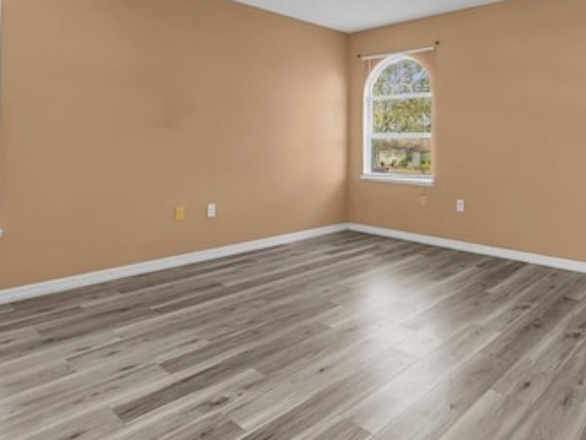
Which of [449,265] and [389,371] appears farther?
[449,265]

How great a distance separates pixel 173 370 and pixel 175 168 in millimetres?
2164

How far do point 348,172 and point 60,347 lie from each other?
4.00 metres

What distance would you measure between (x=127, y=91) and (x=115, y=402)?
2.51 meters

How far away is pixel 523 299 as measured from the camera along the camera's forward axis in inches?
133

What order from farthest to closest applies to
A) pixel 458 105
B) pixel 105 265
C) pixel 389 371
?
pixel 458 105
pixel 105 265
pixel 389 371

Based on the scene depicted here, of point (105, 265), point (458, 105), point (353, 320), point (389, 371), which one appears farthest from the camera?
point (458, 105)

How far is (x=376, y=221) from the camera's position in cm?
562

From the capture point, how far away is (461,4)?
4321 millimetres

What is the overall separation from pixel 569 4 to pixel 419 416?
3.79 metres

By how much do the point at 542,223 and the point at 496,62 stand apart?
1611 millimetres

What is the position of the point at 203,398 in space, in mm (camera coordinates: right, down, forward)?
(-393, 775, 2153)

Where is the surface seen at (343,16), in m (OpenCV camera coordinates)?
(0.56, -2.27, 4.82)

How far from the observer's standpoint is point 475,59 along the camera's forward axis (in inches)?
176

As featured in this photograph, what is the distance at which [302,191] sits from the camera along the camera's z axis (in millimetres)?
5303

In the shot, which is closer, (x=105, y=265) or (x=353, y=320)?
(x=353, y=320)

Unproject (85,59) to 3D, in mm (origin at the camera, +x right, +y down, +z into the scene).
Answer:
(-1601, -1258, 3446)

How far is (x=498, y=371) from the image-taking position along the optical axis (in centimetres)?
236

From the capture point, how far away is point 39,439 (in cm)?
189

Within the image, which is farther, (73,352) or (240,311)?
(240,311)

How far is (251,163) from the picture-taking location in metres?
4.73

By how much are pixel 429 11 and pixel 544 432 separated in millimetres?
4096

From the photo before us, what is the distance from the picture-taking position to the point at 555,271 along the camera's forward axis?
13.3 ft
